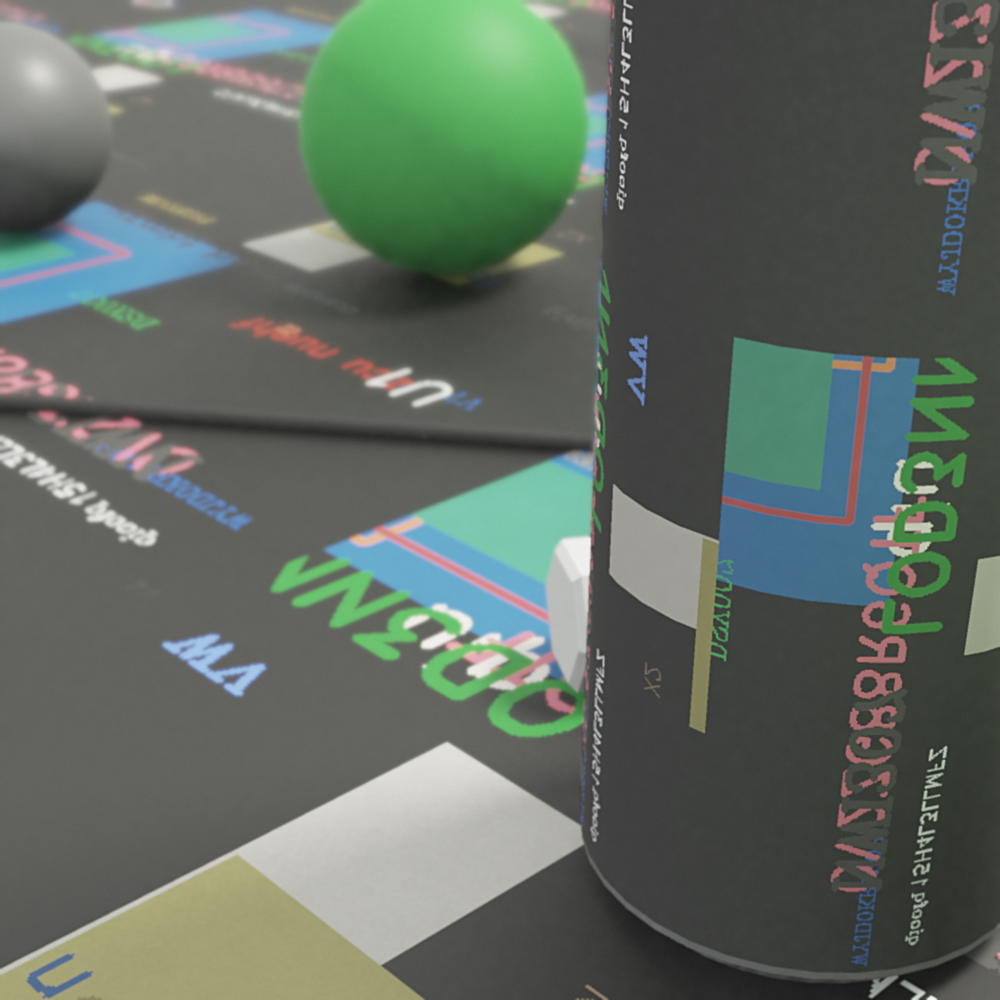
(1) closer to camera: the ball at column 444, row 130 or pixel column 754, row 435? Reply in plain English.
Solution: Between the ball at column 444, row 130 and pixel column 754, row 435, the one closer to the camera is pixel column 754, row 435.
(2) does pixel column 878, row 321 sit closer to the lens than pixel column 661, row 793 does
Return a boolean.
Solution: true
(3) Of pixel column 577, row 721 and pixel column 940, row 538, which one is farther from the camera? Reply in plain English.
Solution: Between pixel column 940, row 538 and pixel column 577, row 721, the more distant from the lens is pixel column 577, row 721.
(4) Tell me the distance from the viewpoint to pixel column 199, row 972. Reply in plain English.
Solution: In camera coordinates, pixel column 199, row 972 has a depth of 0.191 m.
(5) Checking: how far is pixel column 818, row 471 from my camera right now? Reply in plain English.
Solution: From where the picture was taken, pixel column 818, row 471 is about 0.160 m away.
